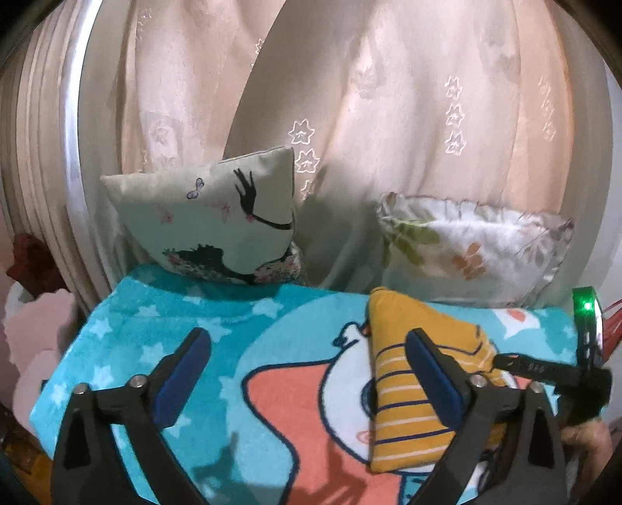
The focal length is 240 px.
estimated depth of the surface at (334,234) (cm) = 44
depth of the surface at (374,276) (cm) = 48
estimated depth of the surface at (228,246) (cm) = 36
